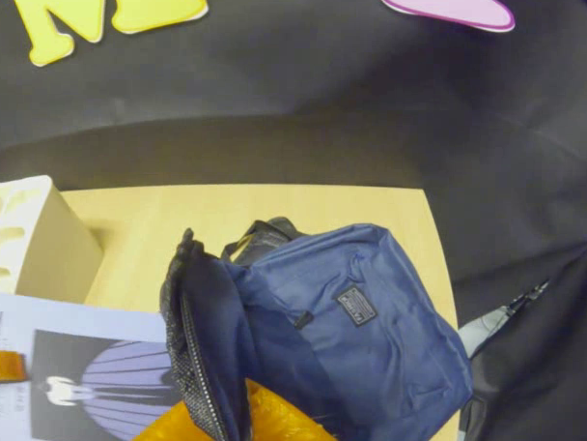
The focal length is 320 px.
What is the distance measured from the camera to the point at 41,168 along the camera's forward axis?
1.876ft

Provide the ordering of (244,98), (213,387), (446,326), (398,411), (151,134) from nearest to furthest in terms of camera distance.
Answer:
(213,387)
(398,411)
(446,326)
(244,98)
(151,134)

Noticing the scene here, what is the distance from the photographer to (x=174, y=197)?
1.938 ft

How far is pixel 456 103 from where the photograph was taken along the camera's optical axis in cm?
37.5

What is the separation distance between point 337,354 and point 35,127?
0.717 meters

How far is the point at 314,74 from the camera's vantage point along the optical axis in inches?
15.02

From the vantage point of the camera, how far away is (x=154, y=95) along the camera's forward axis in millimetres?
426

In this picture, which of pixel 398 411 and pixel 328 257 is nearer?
pixel 398 411

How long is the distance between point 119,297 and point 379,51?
0.551 meters

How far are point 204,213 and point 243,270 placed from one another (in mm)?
213

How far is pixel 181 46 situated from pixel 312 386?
51.2 centimetres

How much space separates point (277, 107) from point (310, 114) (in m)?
0.047

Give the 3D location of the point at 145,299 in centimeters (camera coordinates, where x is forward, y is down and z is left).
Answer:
(43.1, 13.2, 22.4)

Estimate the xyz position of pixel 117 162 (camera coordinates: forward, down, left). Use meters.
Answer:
(0.556, -0.144, 0.339)

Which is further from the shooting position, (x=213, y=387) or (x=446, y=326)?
(x=446, y=326)

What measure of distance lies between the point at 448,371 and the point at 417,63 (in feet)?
1.369

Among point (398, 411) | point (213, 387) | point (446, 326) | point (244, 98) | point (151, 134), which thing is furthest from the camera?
point (151, 134)

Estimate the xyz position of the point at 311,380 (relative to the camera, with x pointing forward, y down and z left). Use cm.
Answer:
(30.5, 19.2, -2.7)

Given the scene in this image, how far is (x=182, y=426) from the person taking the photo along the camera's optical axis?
82mm

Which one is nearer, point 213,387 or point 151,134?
point 213,387

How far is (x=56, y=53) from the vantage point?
0.360 meters

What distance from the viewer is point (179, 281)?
0.124 m

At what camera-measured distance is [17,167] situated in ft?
1.837
